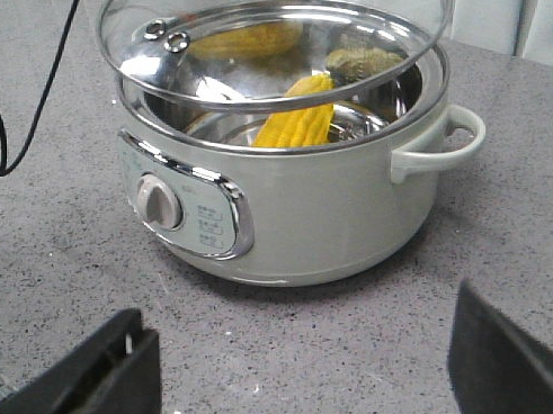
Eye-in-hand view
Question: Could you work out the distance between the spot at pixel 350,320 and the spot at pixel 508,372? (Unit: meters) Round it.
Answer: Around 0.31 meters, point to point.

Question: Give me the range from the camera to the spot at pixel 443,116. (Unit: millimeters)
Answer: It's about 362 millimeters away.

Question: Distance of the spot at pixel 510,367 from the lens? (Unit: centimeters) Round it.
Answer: The depth is 9 centimeters.

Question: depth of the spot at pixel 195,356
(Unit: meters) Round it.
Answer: Depth: 0.38 meters.

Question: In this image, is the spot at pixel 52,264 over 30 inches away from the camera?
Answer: No

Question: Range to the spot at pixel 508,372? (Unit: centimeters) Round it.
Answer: The camera is 9 centimeters from the spot at pixel 508,372.

